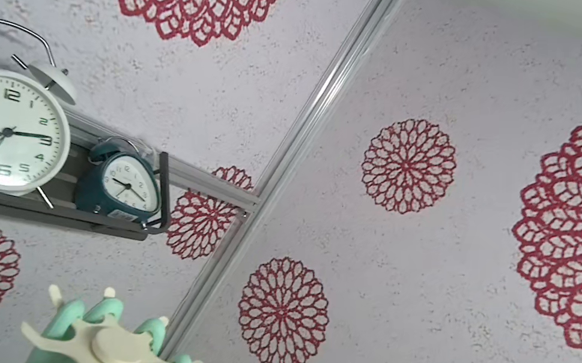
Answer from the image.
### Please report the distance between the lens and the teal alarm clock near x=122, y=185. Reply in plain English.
Somewhere near 0.490 m.

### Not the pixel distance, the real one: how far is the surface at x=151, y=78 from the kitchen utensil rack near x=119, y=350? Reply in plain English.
Just about 0.413 m.

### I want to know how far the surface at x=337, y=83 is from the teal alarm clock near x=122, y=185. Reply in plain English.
~0.471 m

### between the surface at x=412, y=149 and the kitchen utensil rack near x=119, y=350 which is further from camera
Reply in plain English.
The surface at x=412, y=149 is more distant.

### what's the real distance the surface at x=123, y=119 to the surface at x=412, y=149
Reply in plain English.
roughly 0.480 m

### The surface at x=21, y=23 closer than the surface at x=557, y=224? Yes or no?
Yes

